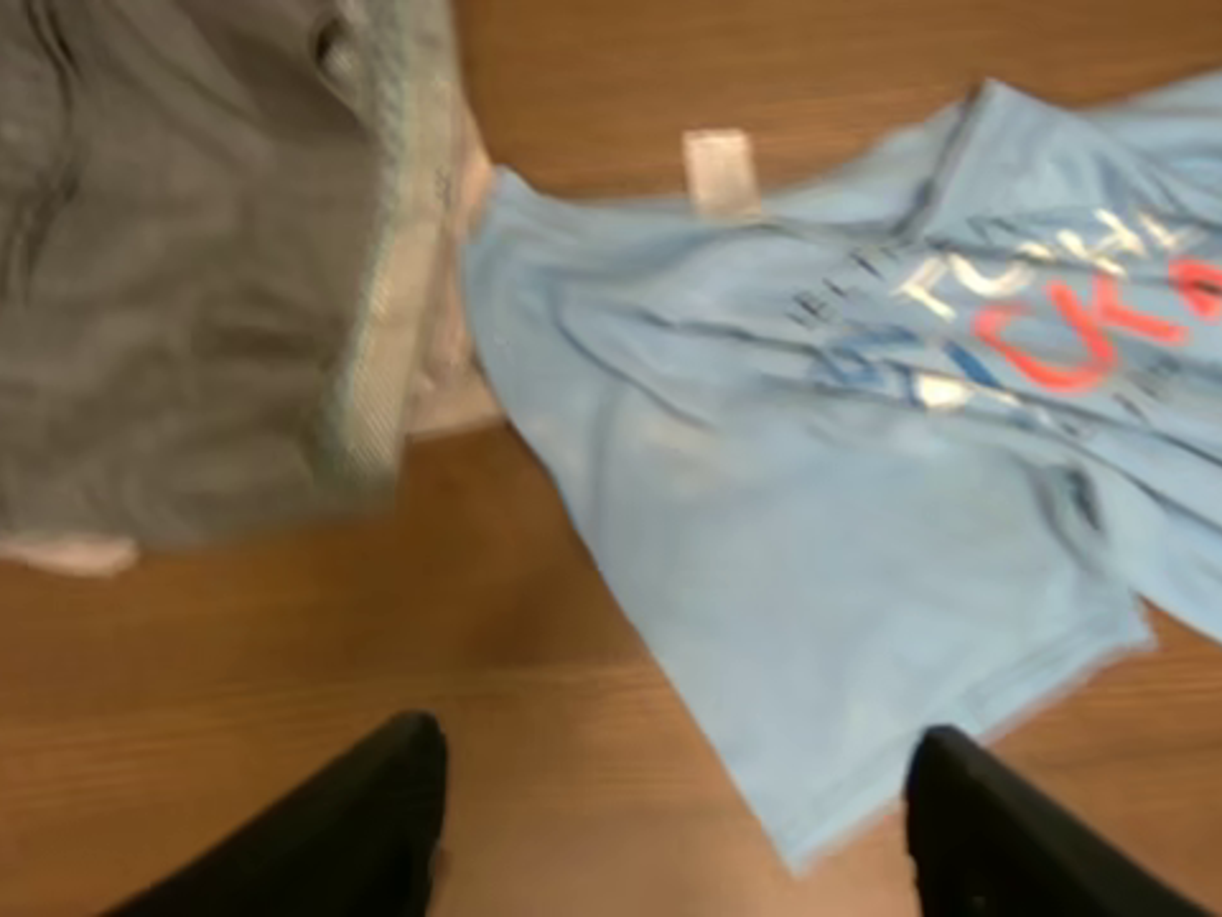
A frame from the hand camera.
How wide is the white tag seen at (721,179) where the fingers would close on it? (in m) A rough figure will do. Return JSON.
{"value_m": 0.03}
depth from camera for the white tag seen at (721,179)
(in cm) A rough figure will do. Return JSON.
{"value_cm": 36}
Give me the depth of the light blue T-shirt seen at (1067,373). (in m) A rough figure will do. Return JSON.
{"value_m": 0.38}
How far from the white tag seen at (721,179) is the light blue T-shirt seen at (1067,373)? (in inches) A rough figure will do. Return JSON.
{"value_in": 7}
